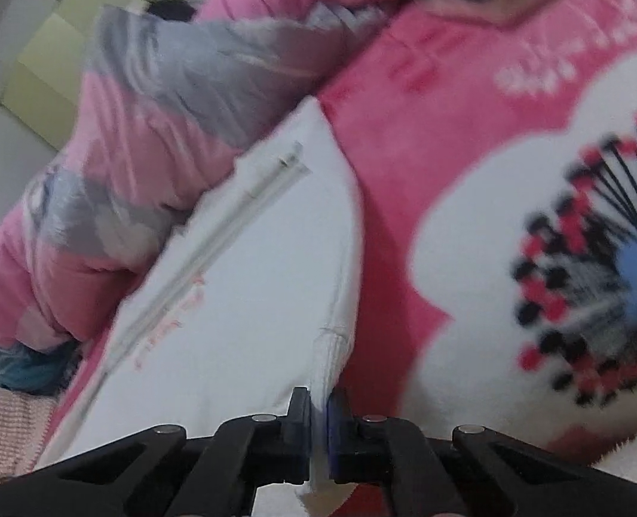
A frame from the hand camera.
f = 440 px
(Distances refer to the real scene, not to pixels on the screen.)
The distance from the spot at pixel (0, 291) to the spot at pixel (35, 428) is 29.4 centimeters.
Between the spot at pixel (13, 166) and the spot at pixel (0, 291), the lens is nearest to the spot at pixel (0, 291).
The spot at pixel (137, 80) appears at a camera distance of 68.4 centimeters.
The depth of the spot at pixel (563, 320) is 14.5 centimeters.
